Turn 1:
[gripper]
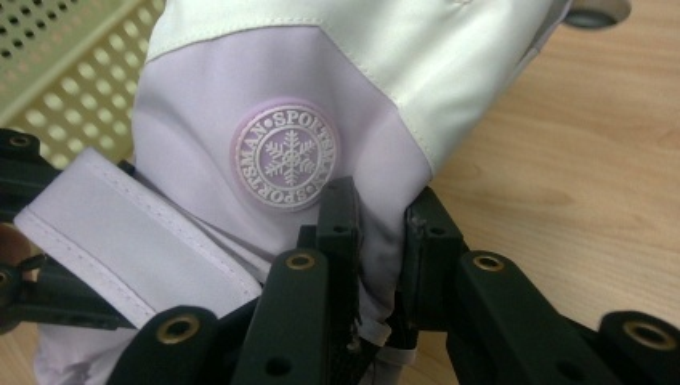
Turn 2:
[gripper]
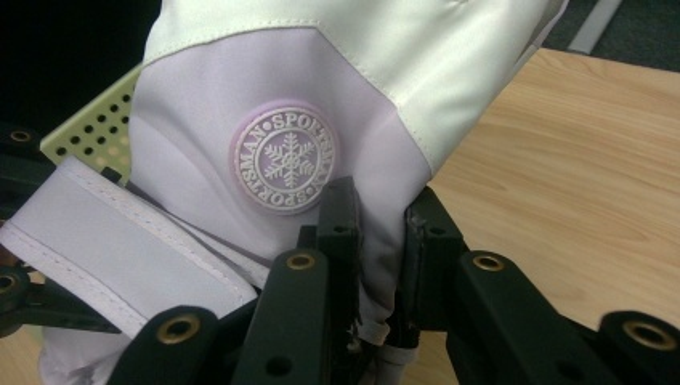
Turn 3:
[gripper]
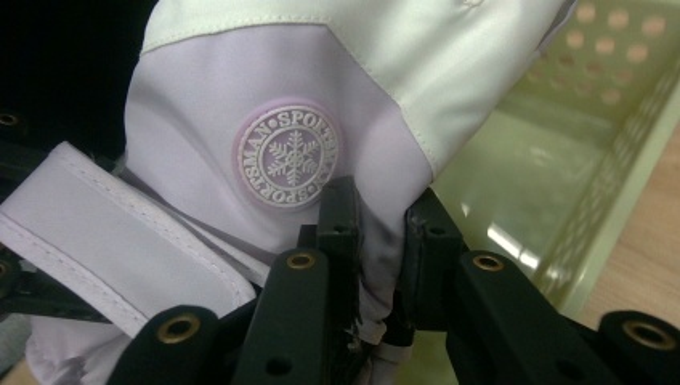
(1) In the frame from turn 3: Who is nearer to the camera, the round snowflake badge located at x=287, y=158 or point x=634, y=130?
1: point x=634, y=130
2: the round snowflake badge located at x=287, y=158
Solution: 2
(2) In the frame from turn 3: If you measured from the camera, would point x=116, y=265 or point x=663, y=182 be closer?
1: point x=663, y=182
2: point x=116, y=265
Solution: 2
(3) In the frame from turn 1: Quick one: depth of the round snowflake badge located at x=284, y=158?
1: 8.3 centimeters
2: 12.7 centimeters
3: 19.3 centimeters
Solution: 1
